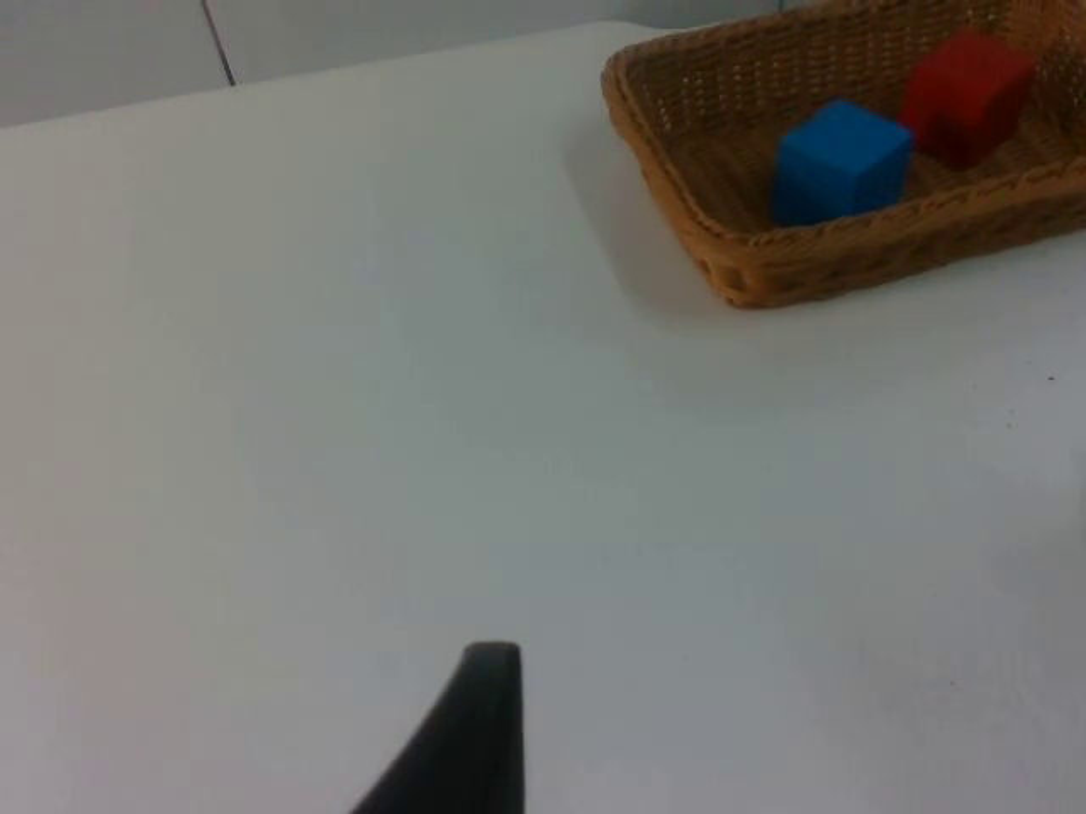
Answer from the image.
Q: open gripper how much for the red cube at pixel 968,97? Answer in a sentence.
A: From the image, the width of the red cube at pixel 968,97 is estimated at 2.6 in.
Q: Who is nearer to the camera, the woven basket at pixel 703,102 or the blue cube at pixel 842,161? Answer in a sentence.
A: Looking at the woven basket at pixel 703,102 and the blue cube at pixel 842,161, the camera sits closer to the blue cube.
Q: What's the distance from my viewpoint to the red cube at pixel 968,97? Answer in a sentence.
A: Along the camera's viewing axis, the red cube at pixel 968,97 is 22.0 in out.
